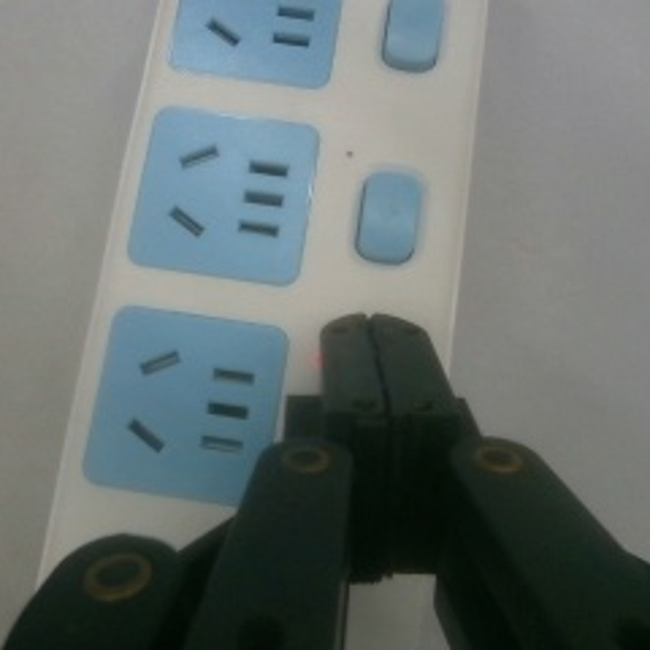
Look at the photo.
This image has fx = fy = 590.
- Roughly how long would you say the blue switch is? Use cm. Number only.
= 1.9
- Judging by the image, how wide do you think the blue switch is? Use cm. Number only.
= 1.2
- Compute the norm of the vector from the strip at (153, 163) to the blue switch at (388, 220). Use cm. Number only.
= 4.9
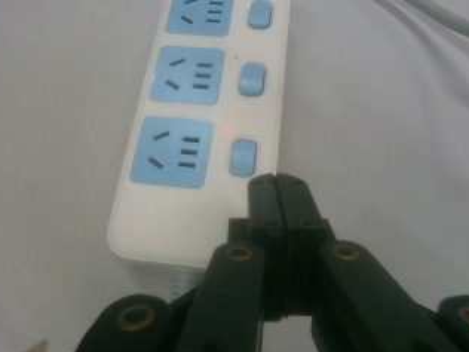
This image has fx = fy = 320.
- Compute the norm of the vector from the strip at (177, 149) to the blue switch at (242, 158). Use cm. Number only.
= 3.1
